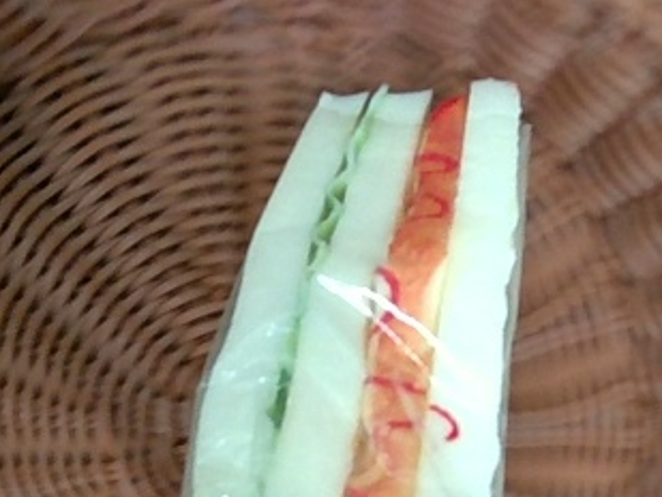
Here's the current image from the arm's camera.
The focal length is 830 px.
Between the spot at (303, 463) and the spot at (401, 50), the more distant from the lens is the spot at (401, 50).
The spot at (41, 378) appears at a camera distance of 24.5cm.
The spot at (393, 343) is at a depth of 13.2cm.
